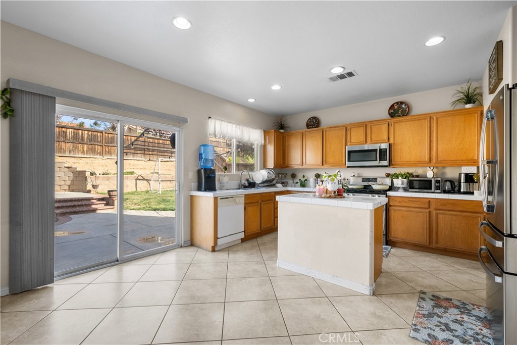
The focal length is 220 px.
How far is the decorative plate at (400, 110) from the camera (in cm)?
410.6
